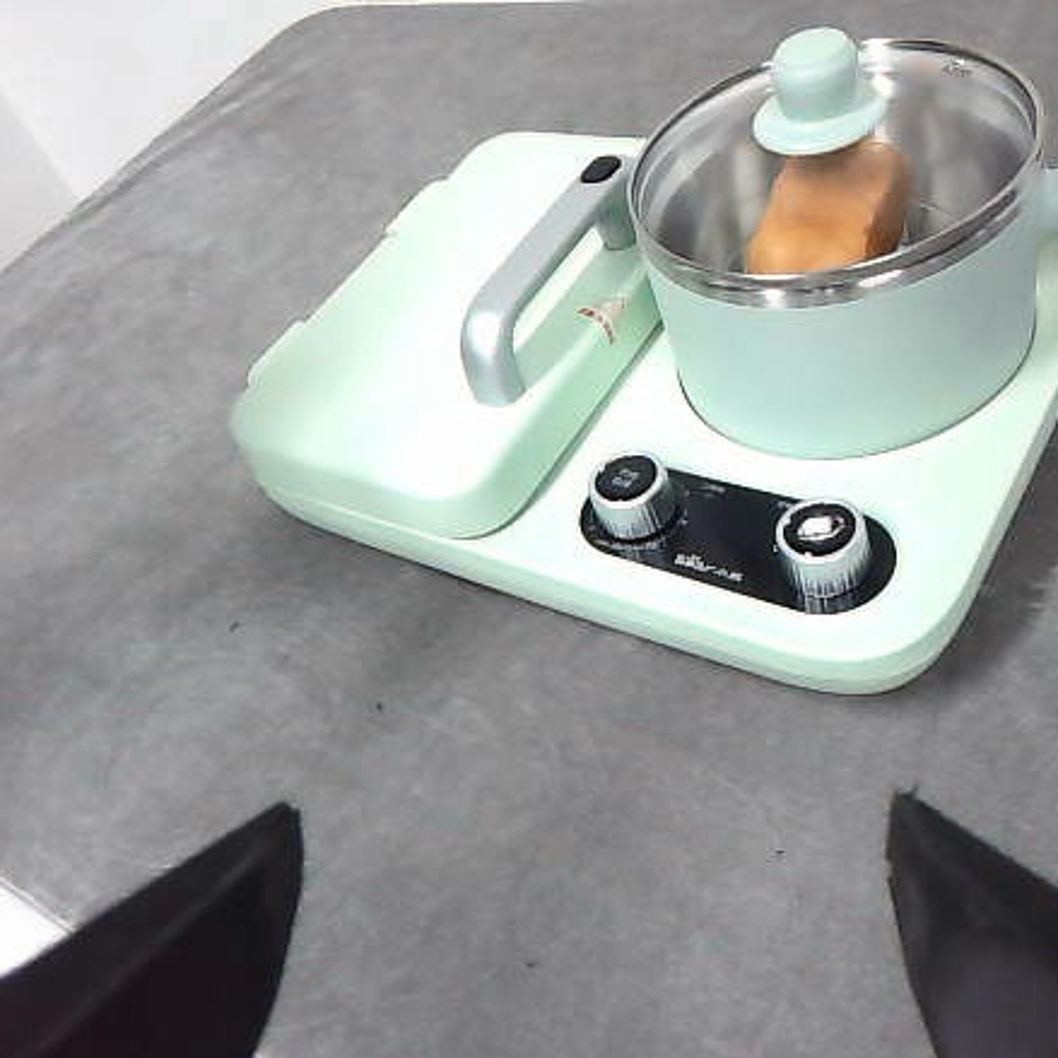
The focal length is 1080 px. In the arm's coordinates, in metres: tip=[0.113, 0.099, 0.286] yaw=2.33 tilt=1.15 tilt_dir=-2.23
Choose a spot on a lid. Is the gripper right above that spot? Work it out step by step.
Lid: pixel (950, 107)
Where the gripper would land: below the picture
Gap right in the picture ≈ 0.106 m
Gap up in the picture ≈ 0.365 m
Picture right, in the arm's axes = (cos(yaw), sin(yaw)) = (cos(2.33), sin(2.33)) = (-0.688, 0.725)
Picture up, in the arm's axes = (-sin(yaw), cos(yaw)) = (-0.725, -0.688)
Move = gap right · picture right + gap up · picture up = 0.106 · (-0.688, 0.725) + 0.365 · (-0.725, -0.688) = (-0.338, -0.174) m
Goal = tip + move = (0.113, 0.099) + (-0.338, -0.174) = (-0.225, -0.075) m
Distance to move = √((-0.338)² + (-0.174)²) = 0.380 m
Lined up (within 0.02 m)? 0.380 ≥ 0.02, so no
